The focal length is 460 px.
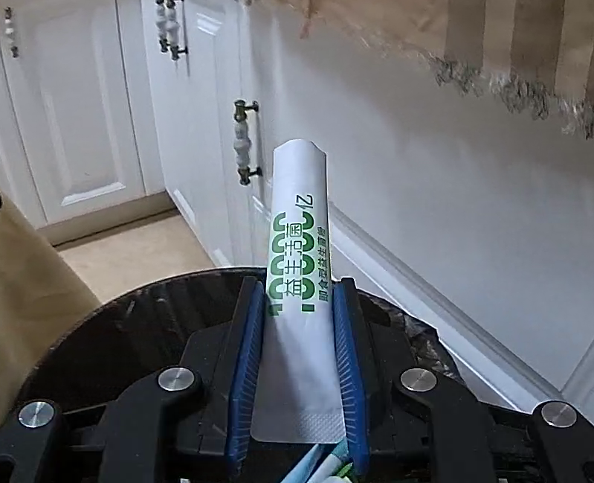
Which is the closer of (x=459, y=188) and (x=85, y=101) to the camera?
(x=459, y=188)

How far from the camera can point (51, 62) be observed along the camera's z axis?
2.995ft

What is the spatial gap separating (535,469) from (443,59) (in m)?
0.211

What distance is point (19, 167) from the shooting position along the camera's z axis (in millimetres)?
1018

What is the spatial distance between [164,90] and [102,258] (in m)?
0.515

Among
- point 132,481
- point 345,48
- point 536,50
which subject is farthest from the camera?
point 345,48

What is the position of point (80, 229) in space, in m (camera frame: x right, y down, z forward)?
(-0.627, -0.020, 1.229)

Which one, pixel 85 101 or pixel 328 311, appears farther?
pixel 85 101

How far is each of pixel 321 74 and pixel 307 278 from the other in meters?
0.339

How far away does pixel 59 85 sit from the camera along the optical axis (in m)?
0.956

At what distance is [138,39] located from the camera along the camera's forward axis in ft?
3.273

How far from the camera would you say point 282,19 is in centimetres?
44.2

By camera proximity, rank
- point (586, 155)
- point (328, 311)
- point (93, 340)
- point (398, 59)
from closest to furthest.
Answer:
point (328, 311)
point (586, 155)
point (93, 340)
point (398, 59)

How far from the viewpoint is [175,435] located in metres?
0.071

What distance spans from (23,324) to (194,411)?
320mm

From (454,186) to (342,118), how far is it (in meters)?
0.140

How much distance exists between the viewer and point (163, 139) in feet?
3.668

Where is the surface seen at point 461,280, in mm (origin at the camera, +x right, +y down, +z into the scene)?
(130, 34, 350)

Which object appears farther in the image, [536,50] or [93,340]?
[93,340]

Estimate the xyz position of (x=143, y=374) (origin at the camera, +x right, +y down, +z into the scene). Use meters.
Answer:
(-0.115, 0.103, 0.325)

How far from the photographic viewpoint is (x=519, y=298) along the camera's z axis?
0.991ft

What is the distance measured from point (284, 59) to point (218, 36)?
0.615 feet

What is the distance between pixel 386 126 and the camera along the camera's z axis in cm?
36.5
